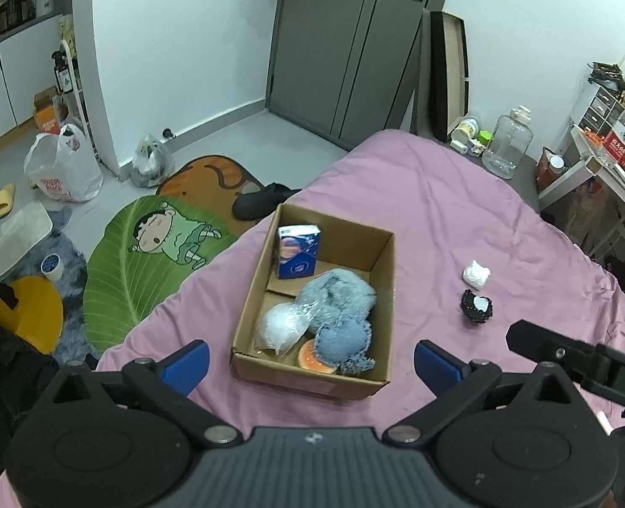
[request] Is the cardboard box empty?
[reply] No, it holds several items.
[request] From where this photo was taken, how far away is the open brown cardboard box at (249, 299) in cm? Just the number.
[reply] 31
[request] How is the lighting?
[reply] Bright and fairly even.
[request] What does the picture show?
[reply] A black gripper with blue pads faces a bed with a pink cover, where an open cardboard box holds a blue-and-white pack and fluffy grey-blue items, with a green leaf-shaped mat on the floor nearby.
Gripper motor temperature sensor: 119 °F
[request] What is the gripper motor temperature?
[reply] The gripper motor temperature is 119 °F.
